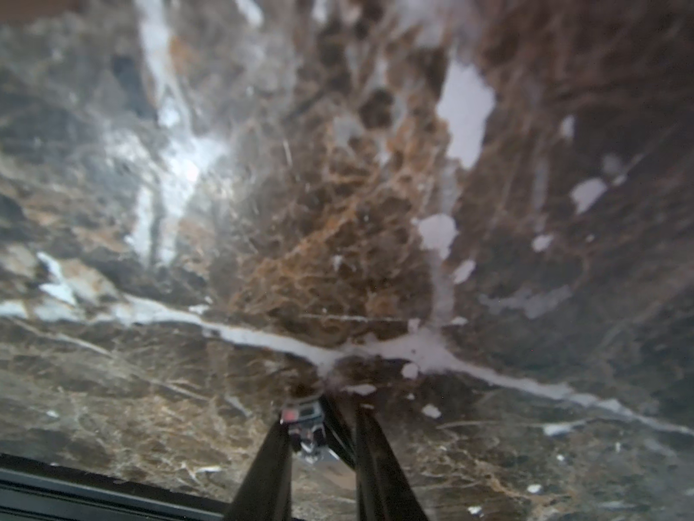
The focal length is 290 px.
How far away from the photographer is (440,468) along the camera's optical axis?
11.0cm

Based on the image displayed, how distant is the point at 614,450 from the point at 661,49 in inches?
4.51

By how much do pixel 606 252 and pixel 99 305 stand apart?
0.378ft

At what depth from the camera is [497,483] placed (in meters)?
0.12

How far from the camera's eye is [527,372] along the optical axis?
8.4 centimetres

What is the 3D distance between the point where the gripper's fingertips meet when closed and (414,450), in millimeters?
34

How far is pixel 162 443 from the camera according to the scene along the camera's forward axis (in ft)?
0.32

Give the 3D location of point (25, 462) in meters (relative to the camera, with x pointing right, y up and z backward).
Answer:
(-0.129, -0.076, -0.104)

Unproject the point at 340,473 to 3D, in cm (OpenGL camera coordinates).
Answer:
(-0.3, -7.6, -11.0)

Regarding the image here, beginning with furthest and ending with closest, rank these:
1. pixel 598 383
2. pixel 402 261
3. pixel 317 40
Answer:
pixel 598 383, pixel 402 261, pixel 317 40

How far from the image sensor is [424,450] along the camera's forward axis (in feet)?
0.34

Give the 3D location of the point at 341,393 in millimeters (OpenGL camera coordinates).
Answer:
(-2, -37, -86)

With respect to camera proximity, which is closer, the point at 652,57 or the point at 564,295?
the point at 652,57

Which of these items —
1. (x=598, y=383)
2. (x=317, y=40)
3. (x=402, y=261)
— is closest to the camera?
(x=317, y=40)

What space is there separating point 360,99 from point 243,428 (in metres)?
0.10

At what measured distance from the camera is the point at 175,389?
0.08 metres

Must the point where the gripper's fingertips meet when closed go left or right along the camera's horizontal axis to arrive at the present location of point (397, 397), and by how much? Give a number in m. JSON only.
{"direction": "right", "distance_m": 0.022}

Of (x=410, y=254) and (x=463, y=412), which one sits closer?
(x=410, y=254)

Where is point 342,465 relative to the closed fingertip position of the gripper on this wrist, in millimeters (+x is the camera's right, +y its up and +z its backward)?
(6, -18, -13)

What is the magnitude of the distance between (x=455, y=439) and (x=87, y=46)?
12.9 cm

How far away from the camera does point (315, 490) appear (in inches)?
4.62

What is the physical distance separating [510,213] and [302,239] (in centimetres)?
4.1

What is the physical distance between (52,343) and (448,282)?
105 mm

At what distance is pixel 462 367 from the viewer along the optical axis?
0.08 meters

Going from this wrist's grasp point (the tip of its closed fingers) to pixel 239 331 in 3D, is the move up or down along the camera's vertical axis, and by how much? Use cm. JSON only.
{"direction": "up", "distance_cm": 3.6}

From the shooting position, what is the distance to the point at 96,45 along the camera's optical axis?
0.04 meters
